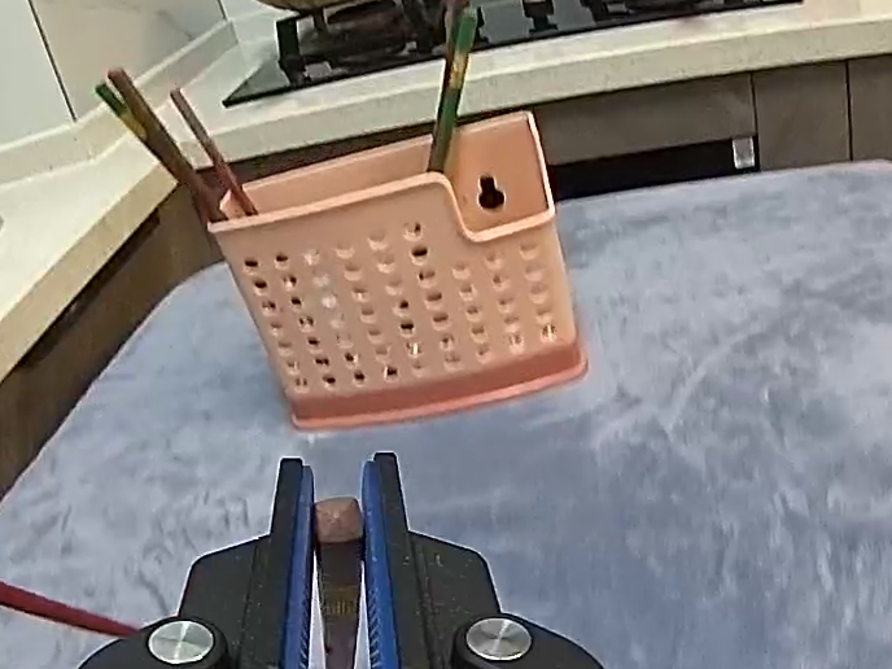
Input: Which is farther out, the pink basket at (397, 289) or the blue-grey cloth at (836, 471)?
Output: the pink basket
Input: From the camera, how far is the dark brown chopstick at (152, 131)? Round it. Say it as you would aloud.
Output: sixteen inches
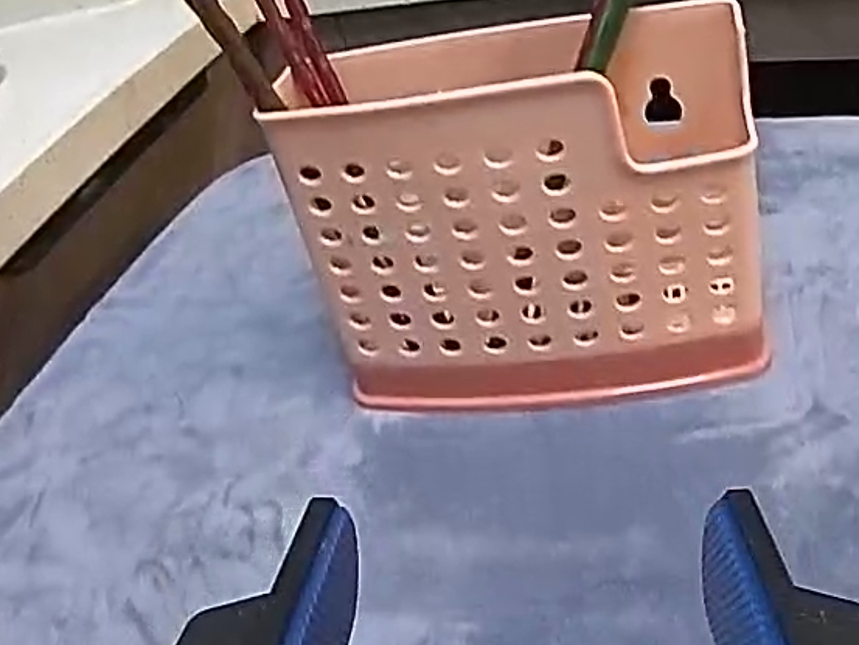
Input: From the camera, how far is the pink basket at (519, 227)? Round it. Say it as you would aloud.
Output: fourteen inches
